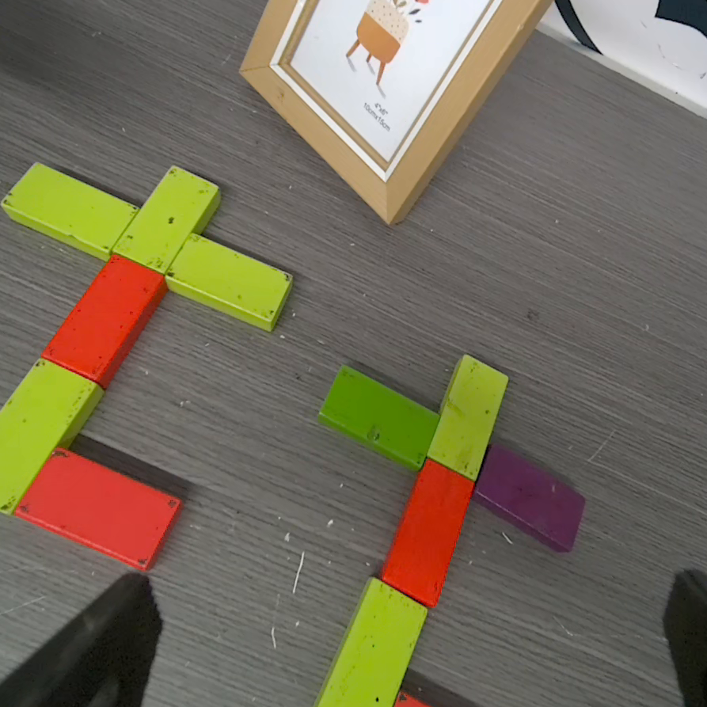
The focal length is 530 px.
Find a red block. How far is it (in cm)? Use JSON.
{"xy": [93, 505], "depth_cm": 23.3}
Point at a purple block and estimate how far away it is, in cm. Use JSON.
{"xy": [531, 499], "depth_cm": 28.0}
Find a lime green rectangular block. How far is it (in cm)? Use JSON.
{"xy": [72, 212], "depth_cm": 28.7}
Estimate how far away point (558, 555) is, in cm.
28.2
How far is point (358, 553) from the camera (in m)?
0.261
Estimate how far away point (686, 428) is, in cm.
33.3
